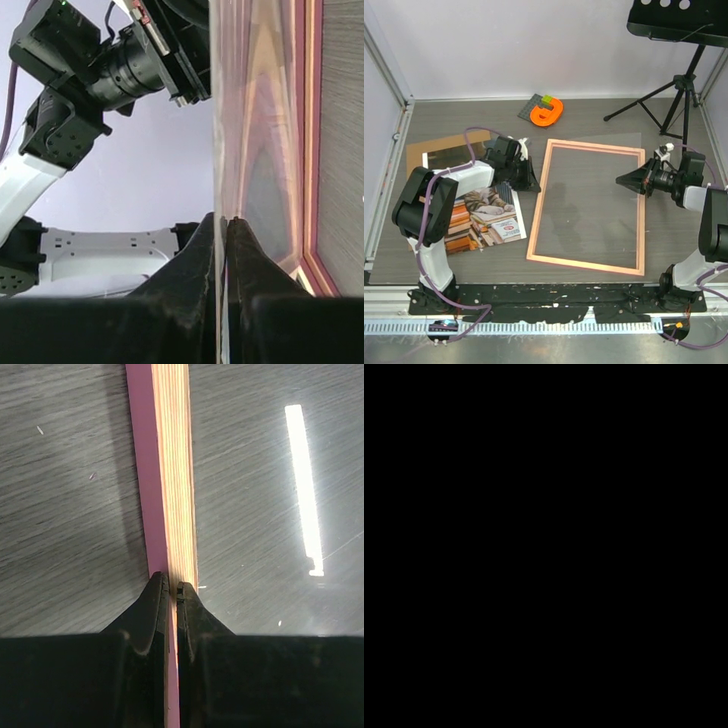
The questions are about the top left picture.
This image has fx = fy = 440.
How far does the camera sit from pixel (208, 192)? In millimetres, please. 1015mm, roughly.
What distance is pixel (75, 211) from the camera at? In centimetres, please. That's 100.6cm.
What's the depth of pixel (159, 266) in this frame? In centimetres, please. Somewhere near 66.8cm.
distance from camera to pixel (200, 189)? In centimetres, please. Close to 100.9cm.
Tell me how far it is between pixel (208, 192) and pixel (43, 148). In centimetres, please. Around 58.6cm, point to point.
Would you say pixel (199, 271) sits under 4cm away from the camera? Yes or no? no
